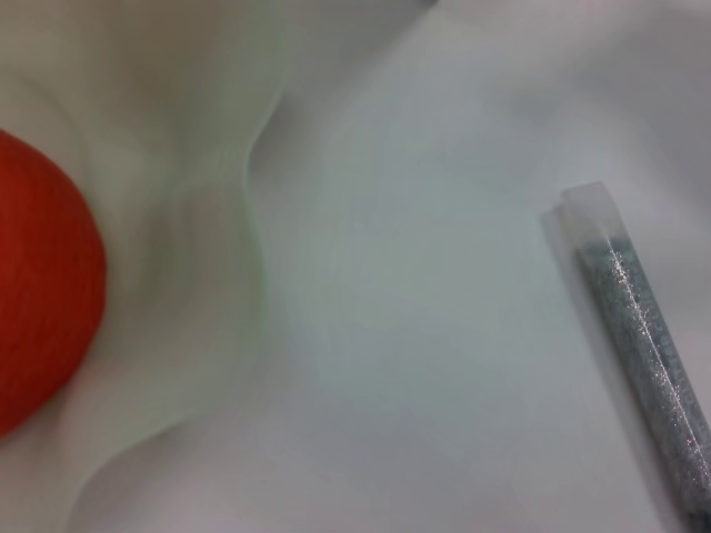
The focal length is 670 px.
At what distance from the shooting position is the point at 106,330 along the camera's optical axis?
0.652ft

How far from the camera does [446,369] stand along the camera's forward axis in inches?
8.09

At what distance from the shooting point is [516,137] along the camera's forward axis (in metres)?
0.219

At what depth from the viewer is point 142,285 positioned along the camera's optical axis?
203mm

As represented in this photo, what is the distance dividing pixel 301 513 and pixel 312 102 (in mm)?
127

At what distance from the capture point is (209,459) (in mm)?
200

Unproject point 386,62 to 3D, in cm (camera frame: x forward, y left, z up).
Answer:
(22.3, -1.2, 6.8)

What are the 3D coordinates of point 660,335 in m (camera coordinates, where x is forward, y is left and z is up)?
(0.204, -0.093, -0.020)

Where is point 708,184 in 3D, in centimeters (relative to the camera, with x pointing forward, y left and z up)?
(21.7, -11.4, 2.7)

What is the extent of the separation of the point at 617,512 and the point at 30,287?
0.172m

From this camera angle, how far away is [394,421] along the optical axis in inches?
7.97

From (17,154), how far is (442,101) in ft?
0.417

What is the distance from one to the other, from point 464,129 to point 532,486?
0.112m

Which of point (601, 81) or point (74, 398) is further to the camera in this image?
point (601, 81)

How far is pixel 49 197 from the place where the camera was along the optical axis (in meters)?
0.178

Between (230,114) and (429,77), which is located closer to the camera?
(230,114)

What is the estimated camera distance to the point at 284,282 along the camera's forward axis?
210mm

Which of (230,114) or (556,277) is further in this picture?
(556,277)

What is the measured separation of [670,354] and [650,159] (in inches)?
2.47

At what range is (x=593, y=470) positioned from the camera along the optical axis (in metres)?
0.201

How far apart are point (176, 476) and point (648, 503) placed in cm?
13.8
